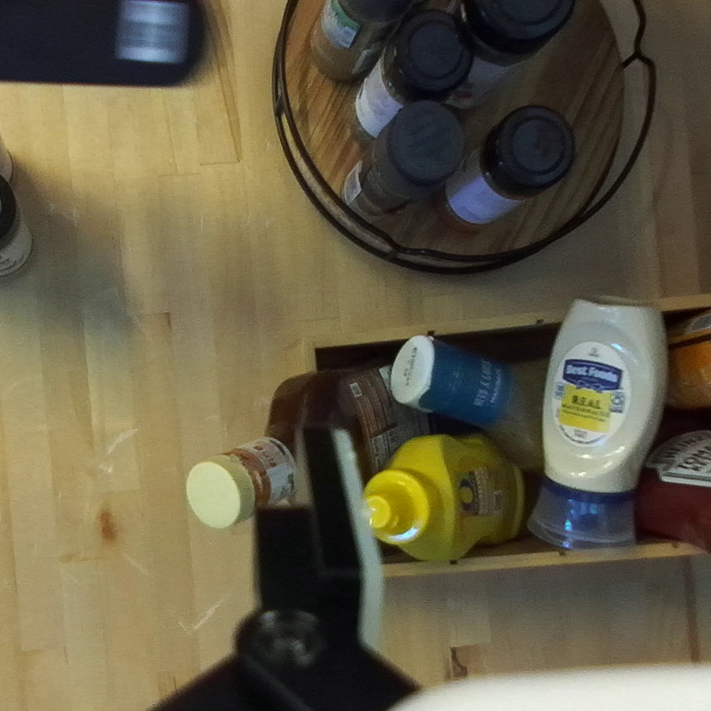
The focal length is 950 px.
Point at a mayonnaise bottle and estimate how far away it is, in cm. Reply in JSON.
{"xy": [607, 355], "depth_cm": 50.9}
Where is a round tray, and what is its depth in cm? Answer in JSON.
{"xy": [584, 80], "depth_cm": 62.5}
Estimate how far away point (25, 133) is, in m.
0.61
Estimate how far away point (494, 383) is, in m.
0.55
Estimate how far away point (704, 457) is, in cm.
52.1
